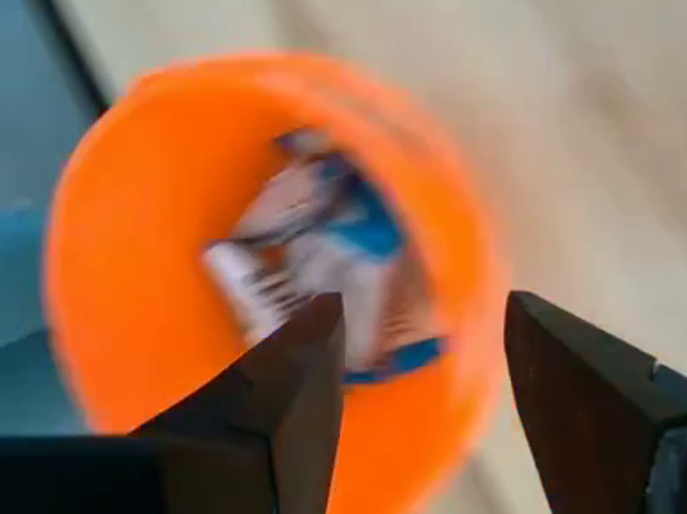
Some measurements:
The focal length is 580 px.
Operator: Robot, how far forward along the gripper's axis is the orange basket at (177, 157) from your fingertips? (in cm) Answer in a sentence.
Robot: The axial distance from the jaws to the orange basket at (177, 157) is 10.3 centimeters.
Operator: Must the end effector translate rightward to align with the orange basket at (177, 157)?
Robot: no
